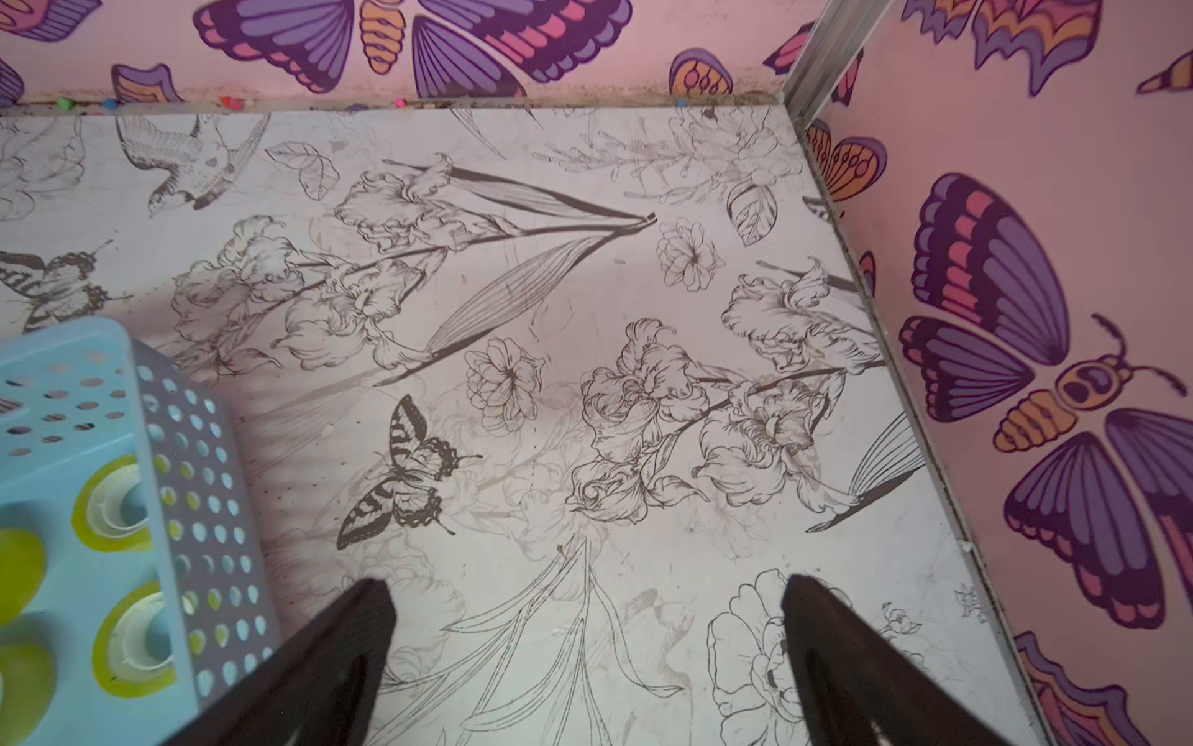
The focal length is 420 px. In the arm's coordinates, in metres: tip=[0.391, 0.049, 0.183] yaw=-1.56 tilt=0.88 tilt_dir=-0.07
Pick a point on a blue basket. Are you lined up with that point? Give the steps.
Blue basket: at (97, 402)
Where the gripper would land if lowered vertically: (559, 581)
Error right in the image ≈ -0.254 m
Error up in the image ≈ 0.081 m
Image right, in the arm's axes = (cos(yaw), sin(yaw)) = (cos(-1.56), sin(-1.56)) = (0.011, -1.000)
Image up, in the arm's axes = (-sin(yaw), cos(yaw)) = (1.000, 0.011)
Move = error right × image right + error up × image up = -0.254 × (0.011, -1.000) + 0.081 × (1.000, 0.011) = (0.078, 0.255) m
Target = tip + move = (0.391, 0.049) + (0.078, 0.255) = (0.469, 0.304) m
Length of the move = √(0.078² + 0.255²) = 0.267 m
Lined up (within 0.02 m)? 0.267 ≥ 0.02, so no
